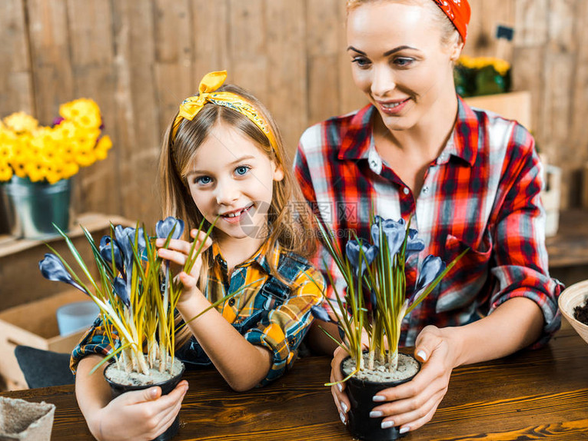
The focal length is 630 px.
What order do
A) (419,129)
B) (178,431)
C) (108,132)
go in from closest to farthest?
(178,431)
(419,129)
(108,132)

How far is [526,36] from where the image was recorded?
10.7 ft

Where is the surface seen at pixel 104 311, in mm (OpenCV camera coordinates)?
(-287, 138, 953)

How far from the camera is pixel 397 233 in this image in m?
0.93

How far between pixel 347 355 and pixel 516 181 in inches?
27.9

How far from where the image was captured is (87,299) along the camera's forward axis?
8.97 ft

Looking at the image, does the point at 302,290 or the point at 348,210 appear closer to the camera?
the point at 302,290

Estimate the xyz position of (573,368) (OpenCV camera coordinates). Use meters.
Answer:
(0.52, 0.28, 1.17)

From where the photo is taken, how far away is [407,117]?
139 cm

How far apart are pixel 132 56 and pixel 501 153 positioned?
1974mm

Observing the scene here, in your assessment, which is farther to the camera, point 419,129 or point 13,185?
point 13,185

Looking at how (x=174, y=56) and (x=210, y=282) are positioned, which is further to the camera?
(x=174, y=56)

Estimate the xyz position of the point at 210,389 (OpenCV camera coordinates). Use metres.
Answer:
(-0.15, 0.30, 1.12)

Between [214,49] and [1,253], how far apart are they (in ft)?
4.39

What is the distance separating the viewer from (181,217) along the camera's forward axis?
1.33 metres

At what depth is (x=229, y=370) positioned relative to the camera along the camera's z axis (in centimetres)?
108

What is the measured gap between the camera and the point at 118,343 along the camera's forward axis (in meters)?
1.05

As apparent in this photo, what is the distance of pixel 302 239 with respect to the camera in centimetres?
138

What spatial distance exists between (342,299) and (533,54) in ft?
7.88

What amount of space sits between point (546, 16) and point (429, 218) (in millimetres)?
2246

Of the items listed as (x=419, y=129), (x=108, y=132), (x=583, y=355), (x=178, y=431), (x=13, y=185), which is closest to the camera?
(x=178, y=431)

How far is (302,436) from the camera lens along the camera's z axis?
38.5 inches

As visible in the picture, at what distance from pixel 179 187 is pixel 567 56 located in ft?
8.96
